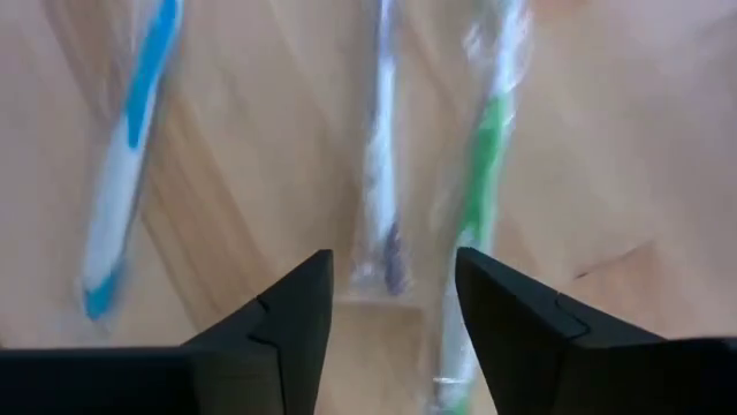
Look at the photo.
Do you need to move left to be aligned with the blue-bristled toothbrush at (104, 266)? Yes
Tell me how much farther the gripper must advance to line up with the blue-bristled toothbrush at (104, 266). I need it in millimetres. A rough figure will do. 19 mm
